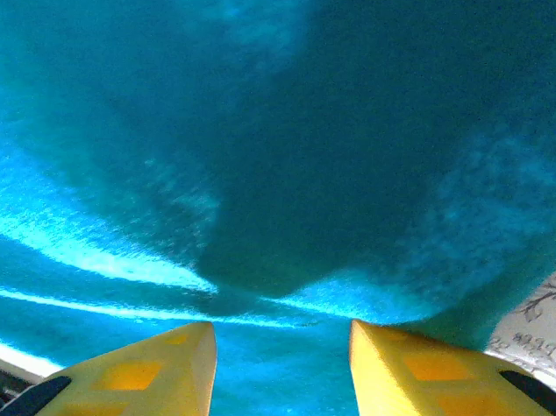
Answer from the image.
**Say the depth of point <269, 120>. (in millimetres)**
It's about 68 millimetres away.

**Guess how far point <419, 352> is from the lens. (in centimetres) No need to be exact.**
Looks like 7 centimetres.

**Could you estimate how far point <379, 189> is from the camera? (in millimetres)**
It's about 69 millimetres away.

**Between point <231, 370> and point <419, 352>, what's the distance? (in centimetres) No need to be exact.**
approx 7 centimetres

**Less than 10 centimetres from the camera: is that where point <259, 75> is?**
Yep

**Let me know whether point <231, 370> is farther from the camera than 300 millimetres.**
Nope

